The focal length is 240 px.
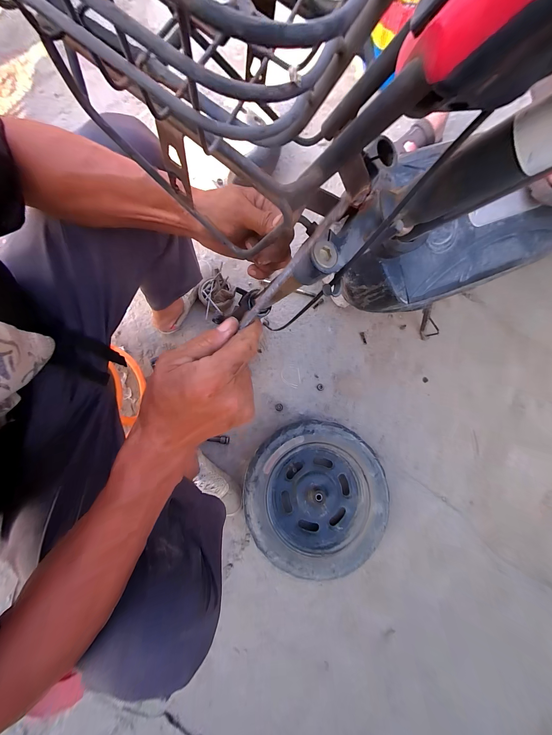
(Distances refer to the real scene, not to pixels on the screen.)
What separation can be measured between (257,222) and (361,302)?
1.153 feet

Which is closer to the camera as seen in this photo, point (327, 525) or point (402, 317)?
point (327, 525)

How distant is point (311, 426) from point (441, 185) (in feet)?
1.848

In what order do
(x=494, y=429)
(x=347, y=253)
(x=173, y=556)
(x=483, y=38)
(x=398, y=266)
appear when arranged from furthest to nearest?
1. (x=494, y=429)
2. (x=398, y=266)
3. (x=173, y=556)
4. (x=347, y=253)
5. (x=483, y=38)

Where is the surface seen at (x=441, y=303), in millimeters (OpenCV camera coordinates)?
(557, -217, 807)

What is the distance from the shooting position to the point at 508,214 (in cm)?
48.5

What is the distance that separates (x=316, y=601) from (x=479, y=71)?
0.974m

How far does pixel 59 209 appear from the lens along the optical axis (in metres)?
0.303

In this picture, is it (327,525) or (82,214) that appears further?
(327,525)

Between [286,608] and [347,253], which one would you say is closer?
[347,253]

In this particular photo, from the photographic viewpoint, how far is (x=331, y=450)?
664 millimetres

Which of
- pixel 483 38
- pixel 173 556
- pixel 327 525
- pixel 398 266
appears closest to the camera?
pixel 483 38

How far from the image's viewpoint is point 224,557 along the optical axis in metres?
0.668

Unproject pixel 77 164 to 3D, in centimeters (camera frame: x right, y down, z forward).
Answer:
(-22.1, -22.6, 26.7)

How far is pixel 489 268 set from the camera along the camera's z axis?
49.5 cm

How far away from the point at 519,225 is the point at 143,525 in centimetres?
80.5

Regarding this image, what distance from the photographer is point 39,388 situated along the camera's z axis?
35.8 centimetres

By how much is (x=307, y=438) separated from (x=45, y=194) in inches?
25.64

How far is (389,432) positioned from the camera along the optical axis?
0.746m

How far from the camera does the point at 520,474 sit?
0.705 m

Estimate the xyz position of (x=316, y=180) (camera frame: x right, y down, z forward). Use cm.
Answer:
(3.0, -13.8, 17.8)

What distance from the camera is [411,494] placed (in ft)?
2.298

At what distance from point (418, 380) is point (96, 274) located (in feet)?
2.819
